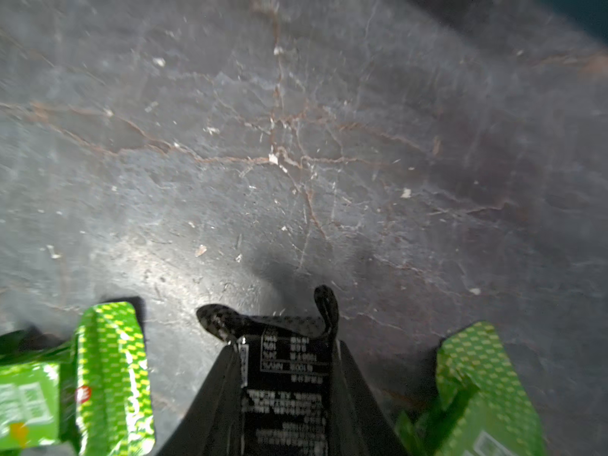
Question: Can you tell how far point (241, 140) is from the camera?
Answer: Approximately 12.0 cm.

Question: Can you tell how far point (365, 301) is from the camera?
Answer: Approximately 12.5 cm.

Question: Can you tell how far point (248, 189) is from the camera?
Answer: Approximately 12.1 cm.

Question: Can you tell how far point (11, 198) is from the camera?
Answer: Approximately 11.4 cm.

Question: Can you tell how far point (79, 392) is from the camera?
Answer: Approximately 10.6 cm.

